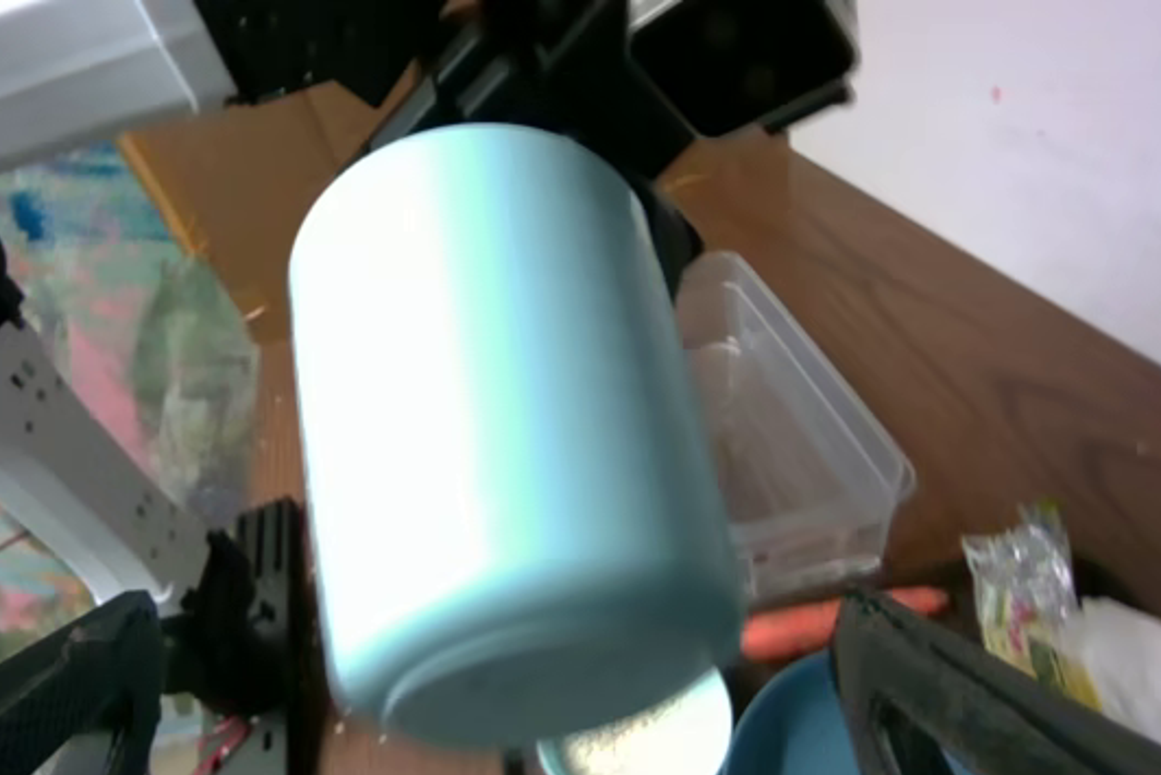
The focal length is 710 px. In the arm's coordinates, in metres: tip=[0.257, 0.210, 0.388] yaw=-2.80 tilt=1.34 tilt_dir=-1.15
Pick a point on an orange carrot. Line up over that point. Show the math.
Orange carrot: pixel (773, 632)
Where the gripper would land: below the picture
Offset right in the picture ≈ 0.074 m
Offset up in the picture ≈ 0.211 m
Picture right, in the arm's axes = (cos(yaw), sin(yaw)) = (cos(-2.80), sin(-2.80)) = (-0.942, -0.335)
Picture up, in the arm's axes = (-sin(yaw), cos(yaw)) = (0.335, -0.942)
Move = offset right × picture right + offset up × picture up = 0.074 × (-0.942, -0.335) + 0.211 × (0.335, -0.942) = (0.001, -0.224) m
Target = tip + move = (0.257, 0.210) + (0.001, -0.224) = (0.258, -0.014) m
Length of the move = √(0.001² + (-0.224)²) = 0.224 m
Lined up to begin with (within 0.02 m)? 0.224 ≥ 0.02, so no
